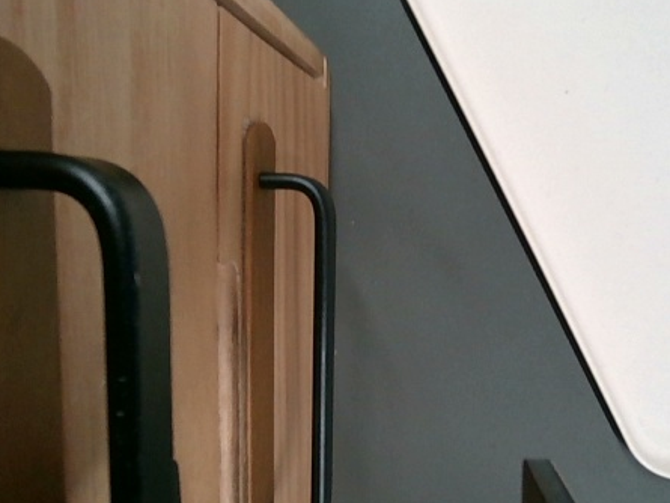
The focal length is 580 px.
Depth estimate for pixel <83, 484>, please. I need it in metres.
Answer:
0.140
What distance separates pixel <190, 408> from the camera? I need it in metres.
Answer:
0.202
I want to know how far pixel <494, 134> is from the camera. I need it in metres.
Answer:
0.350
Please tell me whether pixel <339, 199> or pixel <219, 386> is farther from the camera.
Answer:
pixel <339, 199>
